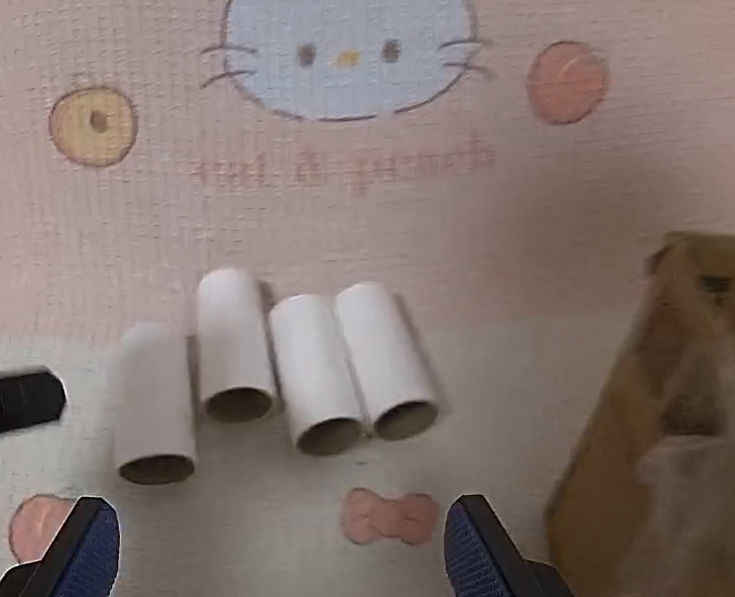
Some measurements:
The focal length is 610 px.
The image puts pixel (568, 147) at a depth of 45 cm.
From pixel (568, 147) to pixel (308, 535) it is 34 cm.
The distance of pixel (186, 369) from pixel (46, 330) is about 12 cm.
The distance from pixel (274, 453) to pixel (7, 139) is 32 cm.
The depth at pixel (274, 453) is 35 cm.
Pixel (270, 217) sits 44 cm from the camera.
